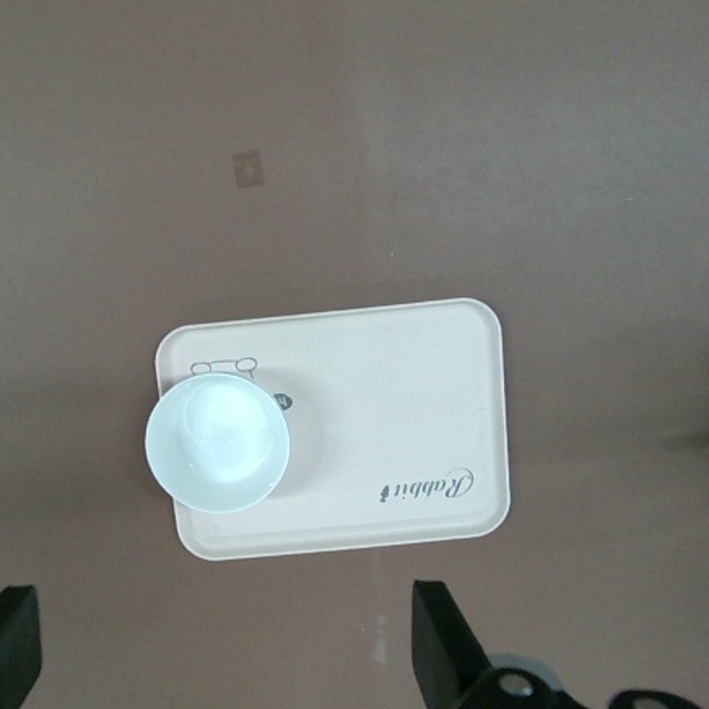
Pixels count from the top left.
Counting only the direction the gripper points, the white bowl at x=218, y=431 is ahead of the jaw tips by 394 mm.
Lining my fingers up with the white bowl takes a sideways move of 35 mm left.
The tray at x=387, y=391 sits 420 mm from the gripper's fingertips.
